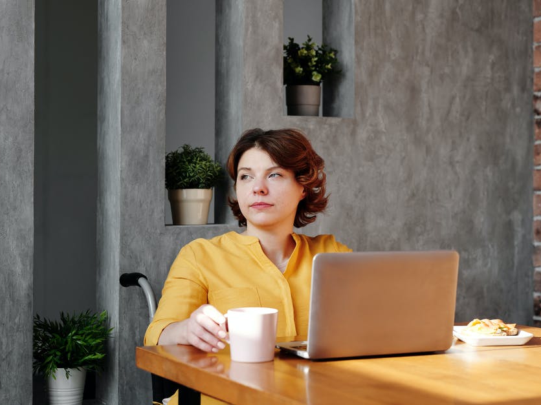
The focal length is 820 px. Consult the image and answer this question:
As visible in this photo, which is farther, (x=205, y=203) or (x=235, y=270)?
(x=205, y=203)

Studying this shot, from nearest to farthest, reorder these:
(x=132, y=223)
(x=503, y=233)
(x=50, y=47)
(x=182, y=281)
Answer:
(x=182, y=281) < (x=132, y=223) < (x=503, y=233) < (x=50, y=47)

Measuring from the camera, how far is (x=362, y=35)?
3251 millimetres

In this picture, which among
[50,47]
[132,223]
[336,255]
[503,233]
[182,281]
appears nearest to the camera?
[336,255]

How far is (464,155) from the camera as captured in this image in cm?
353

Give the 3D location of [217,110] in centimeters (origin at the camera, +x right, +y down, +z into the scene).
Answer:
(-20, -35, 311)

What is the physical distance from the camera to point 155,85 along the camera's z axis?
2.78 meters

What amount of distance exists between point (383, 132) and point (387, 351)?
1839mm

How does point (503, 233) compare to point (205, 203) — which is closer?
point (205, 203)

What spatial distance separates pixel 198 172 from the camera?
112 inches

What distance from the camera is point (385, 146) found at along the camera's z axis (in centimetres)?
331

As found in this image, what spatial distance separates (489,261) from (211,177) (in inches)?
56.5

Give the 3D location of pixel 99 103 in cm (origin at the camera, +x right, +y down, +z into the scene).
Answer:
(-60, -35, 290)

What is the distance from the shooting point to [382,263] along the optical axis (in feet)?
4.99

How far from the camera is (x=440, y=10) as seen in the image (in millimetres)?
3462

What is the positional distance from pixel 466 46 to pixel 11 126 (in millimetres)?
1973

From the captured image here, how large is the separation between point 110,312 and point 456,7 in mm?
1952

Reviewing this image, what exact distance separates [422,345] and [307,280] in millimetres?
595

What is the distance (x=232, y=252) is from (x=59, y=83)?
317cm

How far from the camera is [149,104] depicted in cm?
277

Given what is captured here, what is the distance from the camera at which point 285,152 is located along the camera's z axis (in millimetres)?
2168

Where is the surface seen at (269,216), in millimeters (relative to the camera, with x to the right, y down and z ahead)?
(-2, 36, 2139)

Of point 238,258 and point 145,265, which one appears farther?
point 145,265
